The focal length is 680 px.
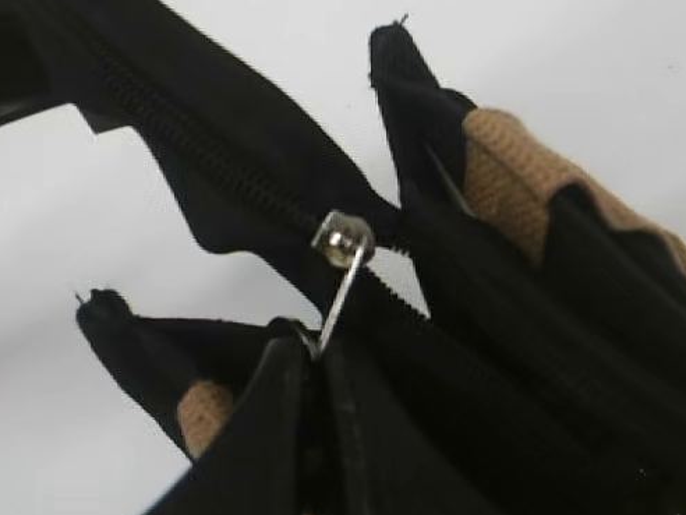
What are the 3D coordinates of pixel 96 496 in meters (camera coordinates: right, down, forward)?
(-0.118, 0.114, 0.327)

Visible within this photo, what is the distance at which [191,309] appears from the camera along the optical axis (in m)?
0.360

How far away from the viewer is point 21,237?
0.436 meters

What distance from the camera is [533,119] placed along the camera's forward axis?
0.341m

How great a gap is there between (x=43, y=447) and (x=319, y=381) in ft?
0.968

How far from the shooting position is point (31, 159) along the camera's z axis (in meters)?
0.470

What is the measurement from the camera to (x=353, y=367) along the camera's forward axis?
105 mm

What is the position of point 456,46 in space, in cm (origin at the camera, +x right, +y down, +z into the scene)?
(6.3, -11.7, 38.1)

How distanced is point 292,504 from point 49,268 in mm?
383

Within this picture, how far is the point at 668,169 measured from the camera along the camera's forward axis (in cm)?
30.2

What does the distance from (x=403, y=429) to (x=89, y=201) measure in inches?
15.12

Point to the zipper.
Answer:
(345, 244)

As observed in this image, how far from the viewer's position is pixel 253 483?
76mm

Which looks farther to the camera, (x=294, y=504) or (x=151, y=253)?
(x=151, y=253)

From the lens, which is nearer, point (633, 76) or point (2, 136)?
point (633, 76)

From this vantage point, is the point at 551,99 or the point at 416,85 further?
the point at 551,99

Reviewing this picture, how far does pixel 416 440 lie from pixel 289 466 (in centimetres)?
1.7

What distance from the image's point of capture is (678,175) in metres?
0.300
